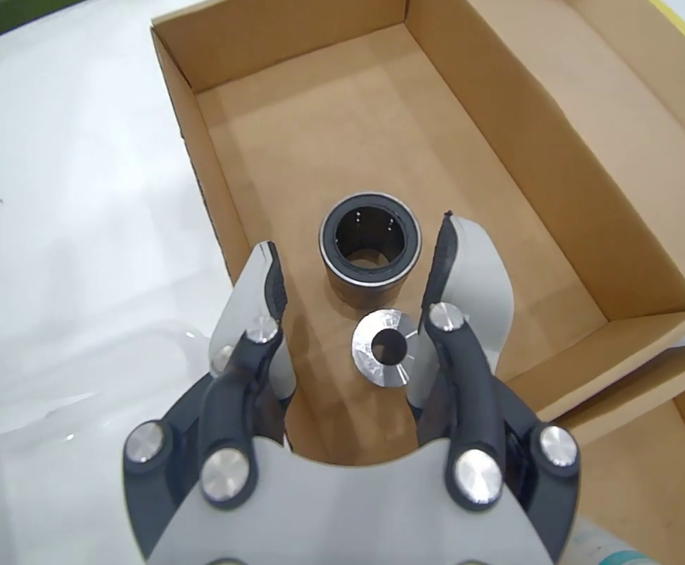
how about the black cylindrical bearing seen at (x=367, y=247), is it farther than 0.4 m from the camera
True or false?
False
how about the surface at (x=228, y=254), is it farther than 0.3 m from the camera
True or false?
False
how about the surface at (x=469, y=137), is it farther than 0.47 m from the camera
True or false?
False
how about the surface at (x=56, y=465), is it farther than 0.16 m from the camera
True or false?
True
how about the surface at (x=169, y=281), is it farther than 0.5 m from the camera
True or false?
False
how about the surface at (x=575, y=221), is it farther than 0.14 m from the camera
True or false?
True
